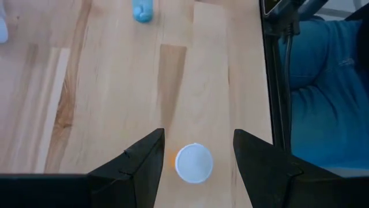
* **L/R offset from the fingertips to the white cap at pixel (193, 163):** left by 4 millimetres
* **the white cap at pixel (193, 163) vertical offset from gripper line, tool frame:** down by 27 millimetres
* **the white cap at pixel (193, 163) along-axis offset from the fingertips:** 12 millimetres
